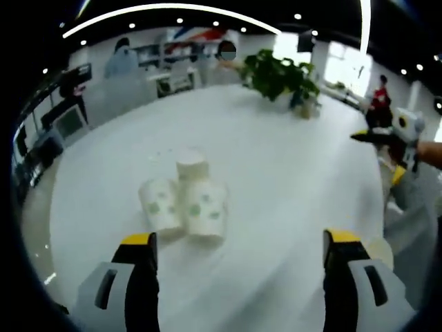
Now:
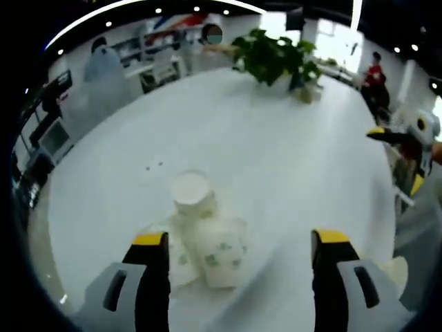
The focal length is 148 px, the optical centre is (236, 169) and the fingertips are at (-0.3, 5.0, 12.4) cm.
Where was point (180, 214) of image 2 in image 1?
[181, 179]
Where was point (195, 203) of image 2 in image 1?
[193, 166]
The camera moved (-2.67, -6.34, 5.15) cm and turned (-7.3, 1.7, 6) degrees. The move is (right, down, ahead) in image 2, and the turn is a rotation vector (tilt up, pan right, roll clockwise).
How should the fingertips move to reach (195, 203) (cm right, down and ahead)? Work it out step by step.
Match in image 1: (193, 166)
Lens distortion: small
With the camera's turn undone = (193, 166) rotated by (7.3, -1.7, -6) degrees = (187, 152)
Disparity in y = 152 − 203 = -51 px
Pixels from centre = 152 − 169 = -17 px
Depth = (focal length × move down − pixels from centre × move ahead) ÷ disparity = (148 × (-6.34) − (-17) × 5.15) ÷ (-51) = (-938.32 − (-87.55)) ÷ (-51) = -850.77 ÷ (-51) = 16.7 cm
Right of the camera ≈ -4.8 cm
Down from the camera ≈ 3.9 cm
From the fingertips = (right, down, depth) − fingertips = (-4.8, 3.9, 16.7) − (-0.3, 5.0, 12.4) = (-4.5, -1.1, 4.3) cm
If I closed now, would that point be between the fingertips? no
